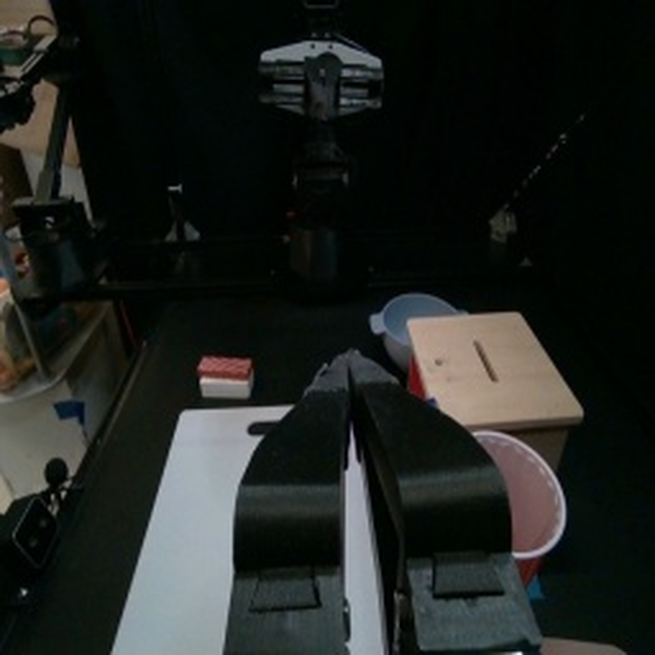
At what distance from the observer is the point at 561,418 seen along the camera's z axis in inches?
15.36

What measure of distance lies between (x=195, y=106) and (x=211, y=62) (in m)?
0.070

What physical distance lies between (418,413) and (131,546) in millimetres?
425

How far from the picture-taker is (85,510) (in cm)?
44.7

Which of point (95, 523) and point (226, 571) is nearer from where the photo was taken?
point (226, 571)

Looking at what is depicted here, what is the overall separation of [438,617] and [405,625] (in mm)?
11

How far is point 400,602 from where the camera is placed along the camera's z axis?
0.079m

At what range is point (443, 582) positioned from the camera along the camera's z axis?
0.069 m

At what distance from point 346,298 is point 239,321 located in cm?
20.0

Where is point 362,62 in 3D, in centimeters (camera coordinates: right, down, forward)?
(4.4, -27.4, 54.7)

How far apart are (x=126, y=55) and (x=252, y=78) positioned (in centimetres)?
23.7

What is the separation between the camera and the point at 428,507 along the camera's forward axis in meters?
0.071

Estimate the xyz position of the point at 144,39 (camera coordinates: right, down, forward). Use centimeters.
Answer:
(-35.1, -40.9, 74.9)

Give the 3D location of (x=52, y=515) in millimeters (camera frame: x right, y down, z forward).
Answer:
(-296, 149, 422)

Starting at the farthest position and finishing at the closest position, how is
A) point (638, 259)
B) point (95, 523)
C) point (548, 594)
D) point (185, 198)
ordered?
point (185, 198)
point (638, 259)
point (95, 523)
point (548, 594)

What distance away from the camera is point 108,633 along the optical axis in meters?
0.359

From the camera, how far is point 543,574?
393mm

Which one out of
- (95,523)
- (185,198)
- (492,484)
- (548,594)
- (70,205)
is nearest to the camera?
(492,484)

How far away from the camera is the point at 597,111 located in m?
0.643

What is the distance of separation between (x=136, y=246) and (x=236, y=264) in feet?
0.714

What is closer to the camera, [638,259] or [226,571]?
[226,571]

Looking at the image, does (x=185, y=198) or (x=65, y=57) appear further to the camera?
(x=185, y=198)

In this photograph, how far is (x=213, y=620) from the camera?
0.366 meters
